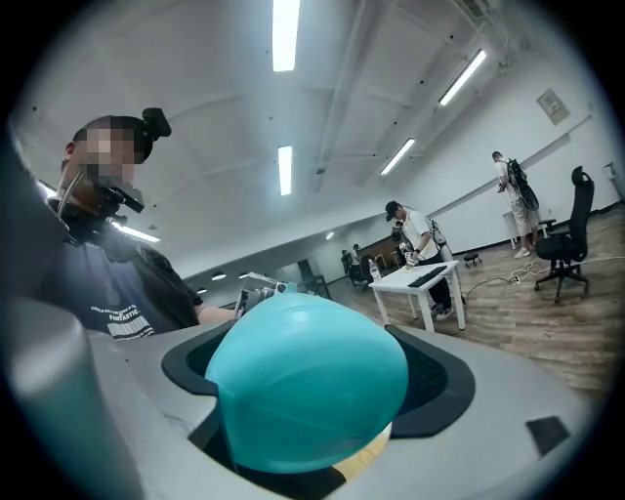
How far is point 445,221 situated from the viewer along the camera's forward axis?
3.881m

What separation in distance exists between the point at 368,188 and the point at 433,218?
8.687ft

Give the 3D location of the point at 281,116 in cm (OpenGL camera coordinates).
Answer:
(-54.1, 251.7, -222.2)

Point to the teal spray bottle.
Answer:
(308,382)

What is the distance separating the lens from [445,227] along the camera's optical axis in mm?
3941

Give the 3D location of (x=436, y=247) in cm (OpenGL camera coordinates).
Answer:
(177.8, 2.4, -172.2)

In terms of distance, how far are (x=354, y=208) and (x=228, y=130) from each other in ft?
14.872

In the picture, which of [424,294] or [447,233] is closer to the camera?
[424,294]

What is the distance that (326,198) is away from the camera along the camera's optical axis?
16.622 feet

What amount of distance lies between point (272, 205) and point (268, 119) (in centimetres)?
272.2

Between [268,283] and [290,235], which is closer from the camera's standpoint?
[268,283]

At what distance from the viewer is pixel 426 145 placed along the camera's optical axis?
11.494 feet

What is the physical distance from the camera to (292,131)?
8.540ft

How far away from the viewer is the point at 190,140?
1.946 m

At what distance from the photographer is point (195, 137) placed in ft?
6.391

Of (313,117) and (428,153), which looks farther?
(428,153)

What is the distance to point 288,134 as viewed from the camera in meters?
2.656

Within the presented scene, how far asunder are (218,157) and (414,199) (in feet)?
20.931
